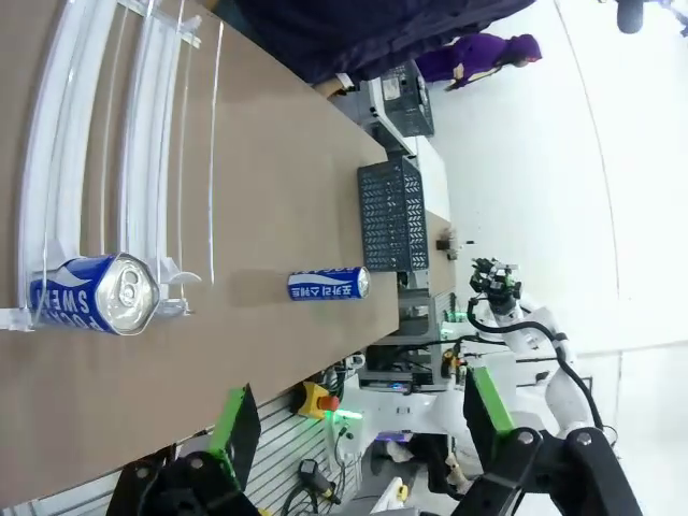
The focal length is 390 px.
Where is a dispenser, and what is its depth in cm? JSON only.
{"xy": [65, 128], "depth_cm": 28.0}
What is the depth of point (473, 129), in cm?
423.1
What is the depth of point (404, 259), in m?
0.961
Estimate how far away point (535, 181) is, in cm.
400.4
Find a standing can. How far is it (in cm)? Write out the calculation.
Position in the image: (328, 285)
Edge pixels: (328, 269), (329, 300)
Size in pixels = √((329 - 328)² + (300 - 269)²) = 31 px
Actual size ≈ 5.1 cm
Distance = focal length · actual size / size in pixels = 390 · 5.1 / 31 = 64.2 cm
